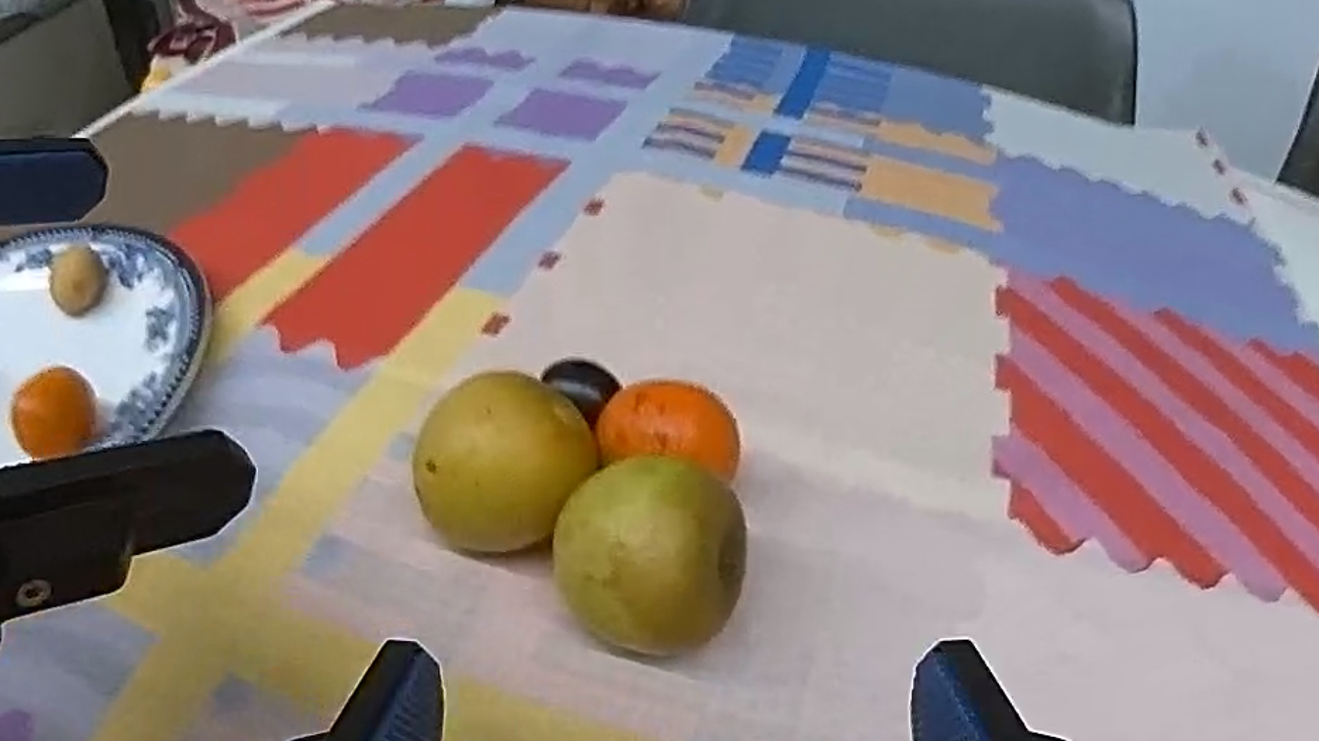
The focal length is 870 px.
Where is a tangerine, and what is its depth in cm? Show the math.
Pixel: (675, 419)
Edges: (599, 415), (738, 435)
Apparent span = sqrt((738 - 599)^2 + (435 - 415)^2) = 140 px
True span: about 3.9 cm
Distance from the camera = focal length * true span / apparent span = 870 * 3.9 / 140 = 24.2 cm
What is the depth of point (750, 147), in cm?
45.6
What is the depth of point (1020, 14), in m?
0.59
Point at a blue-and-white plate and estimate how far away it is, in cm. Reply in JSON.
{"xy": [135, 348], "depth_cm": 28.3}
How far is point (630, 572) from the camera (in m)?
0.19
